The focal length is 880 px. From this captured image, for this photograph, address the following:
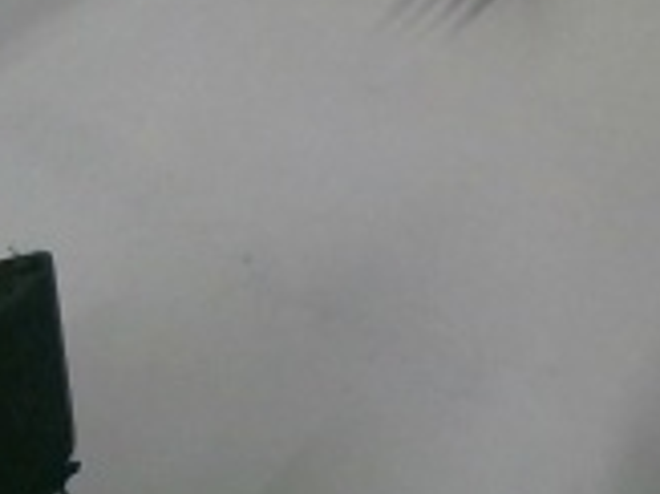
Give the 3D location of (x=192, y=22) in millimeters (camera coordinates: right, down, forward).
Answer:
(-30, -50, 198)

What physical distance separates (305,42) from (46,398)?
130 millimetres

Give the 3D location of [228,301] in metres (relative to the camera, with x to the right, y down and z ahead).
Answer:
(-0.017, 0.009, 0.152)

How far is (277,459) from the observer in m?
0.135

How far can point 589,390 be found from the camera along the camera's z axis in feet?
0.474

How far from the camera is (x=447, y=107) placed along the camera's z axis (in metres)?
0.186

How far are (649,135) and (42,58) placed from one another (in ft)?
0.424

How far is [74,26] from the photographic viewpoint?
19.5cm

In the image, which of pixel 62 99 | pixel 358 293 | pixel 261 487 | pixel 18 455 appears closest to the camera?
pixel 18 455

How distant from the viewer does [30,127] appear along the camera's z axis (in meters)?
0.175

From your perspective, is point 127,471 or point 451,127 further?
point 451,127

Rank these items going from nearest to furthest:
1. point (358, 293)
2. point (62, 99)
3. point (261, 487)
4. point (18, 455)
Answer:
point (18, 455) → point (261, 487) → point (358, 293) → point (62, 99)

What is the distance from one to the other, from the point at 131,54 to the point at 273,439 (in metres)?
0.094

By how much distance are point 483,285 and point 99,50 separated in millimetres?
96

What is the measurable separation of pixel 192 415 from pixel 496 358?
0.051m

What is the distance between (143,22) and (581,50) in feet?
0.327

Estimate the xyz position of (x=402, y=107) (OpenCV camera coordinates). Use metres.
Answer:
(0.016, -0.030, 0.185)

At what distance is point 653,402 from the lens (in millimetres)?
144

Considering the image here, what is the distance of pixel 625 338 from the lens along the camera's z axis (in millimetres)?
151

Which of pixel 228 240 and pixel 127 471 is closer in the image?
pixel 127 471

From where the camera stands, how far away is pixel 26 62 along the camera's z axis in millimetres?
187

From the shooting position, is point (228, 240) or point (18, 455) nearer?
point (18, 455)

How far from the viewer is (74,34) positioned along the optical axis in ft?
0.633
